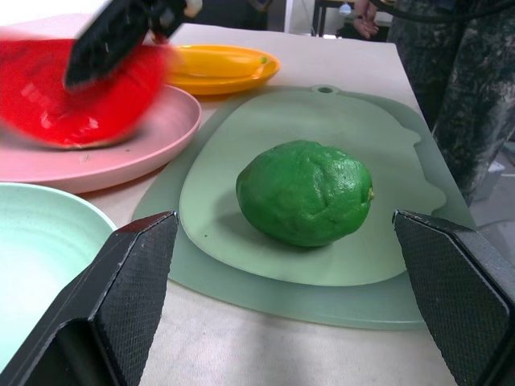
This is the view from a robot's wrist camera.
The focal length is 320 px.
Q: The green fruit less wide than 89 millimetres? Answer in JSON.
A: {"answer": true}
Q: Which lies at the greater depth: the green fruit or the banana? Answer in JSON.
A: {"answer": "banana"}
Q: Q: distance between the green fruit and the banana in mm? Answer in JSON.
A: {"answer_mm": 340}
